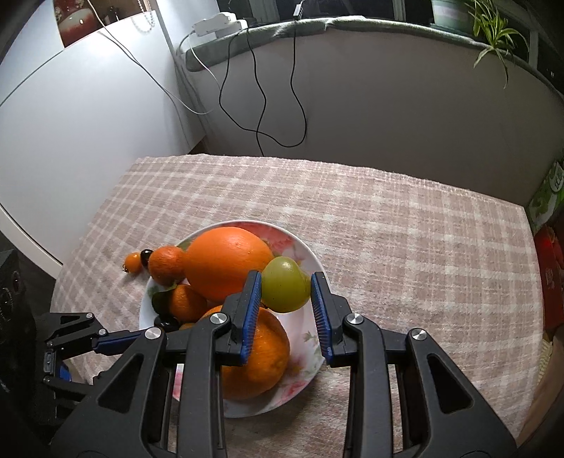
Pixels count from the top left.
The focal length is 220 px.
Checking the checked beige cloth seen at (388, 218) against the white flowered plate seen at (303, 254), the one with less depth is the white flowered plate.
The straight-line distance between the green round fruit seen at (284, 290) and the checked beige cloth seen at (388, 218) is 158 mm.
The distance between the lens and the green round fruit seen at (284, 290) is 114 mm.
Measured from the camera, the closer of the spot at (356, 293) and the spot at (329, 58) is the spot at (356, 293).
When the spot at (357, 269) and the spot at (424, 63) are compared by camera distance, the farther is the spot at (424, 63).
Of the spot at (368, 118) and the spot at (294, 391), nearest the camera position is the spot at (294, 391).
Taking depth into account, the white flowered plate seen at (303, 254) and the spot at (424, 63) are 472 mm apart.
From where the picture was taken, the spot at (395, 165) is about 532 mm away.
